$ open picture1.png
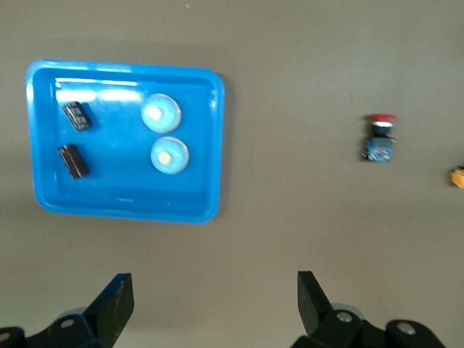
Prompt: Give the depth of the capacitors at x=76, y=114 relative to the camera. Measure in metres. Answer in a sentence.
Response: Measured from the camera, the capacitors at x=76, y=114 are 0.470 m away.

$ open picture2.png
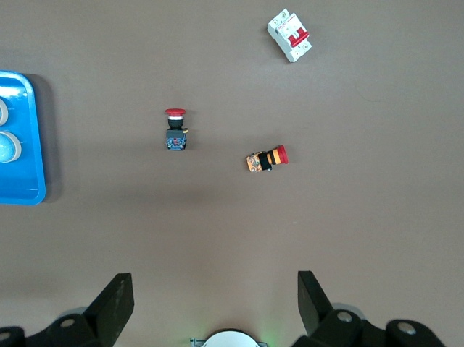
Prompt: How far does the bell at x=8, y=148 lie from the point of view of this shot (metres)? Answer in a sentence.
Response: The z-distance from the camera to the bell at x=8, y=148 is 0.546 m.

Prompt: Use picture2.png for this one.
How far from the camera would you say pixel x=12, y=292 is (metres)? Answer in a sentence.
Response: Looking through the camera, pixel x=12, y=292 is about 0.665 m away.

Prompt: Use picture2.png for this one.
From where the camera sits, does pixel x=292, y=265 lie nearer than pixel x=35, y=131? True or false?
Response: false

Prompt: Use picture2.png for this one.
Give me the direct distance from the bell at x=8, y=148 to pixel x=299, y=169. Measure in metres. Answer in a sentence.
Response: The estimated distance from pixel x=299, y=169 to the bell at x=8, y=148 is 0.578 m.

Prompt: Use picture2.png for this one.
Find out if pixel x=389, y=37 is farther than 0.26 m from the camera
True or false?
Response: true

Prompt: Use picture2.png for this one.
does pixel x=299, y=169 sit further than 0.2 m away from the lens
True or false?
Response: true

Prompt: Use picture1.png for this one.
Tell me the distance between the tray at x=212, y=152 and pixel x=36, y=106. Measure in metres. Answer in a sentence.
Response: The distance of the tray at x=212, y=152 from pixel x=36, y=106 is about 0.305 m.

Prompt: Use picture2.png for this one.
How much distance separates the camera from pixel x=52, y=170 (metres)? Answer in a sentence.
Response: Pixel x=52, y=170 has a depth from the camera of 0.586 m.

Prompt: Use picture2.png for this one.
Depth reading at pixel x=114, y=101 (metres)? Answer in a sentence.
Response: The scene depth at pixel x=114, y=101 is 0.547 m.

